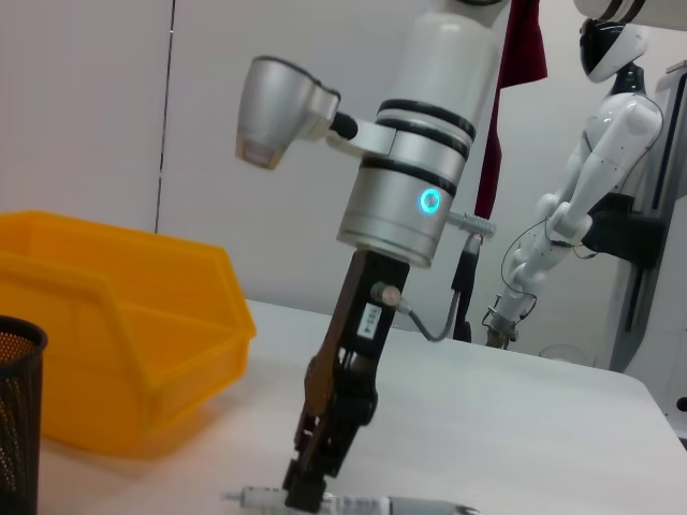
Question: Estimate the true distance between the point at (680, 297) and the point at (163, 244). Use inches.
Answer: My estimate is 61.2 in.

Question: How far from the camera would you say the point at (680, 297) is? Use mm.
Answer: Approximately 1686 mm.

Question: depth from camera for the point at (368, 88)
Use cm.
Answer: 75.7 cm from the camera.

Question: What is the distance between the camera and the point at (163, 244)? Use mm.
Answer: Around 507 mm.

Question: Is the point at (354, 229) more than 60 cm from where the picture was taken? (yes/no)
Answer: No

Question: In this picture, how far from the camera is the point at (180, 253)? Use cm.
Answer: It's 50.3 cm away.

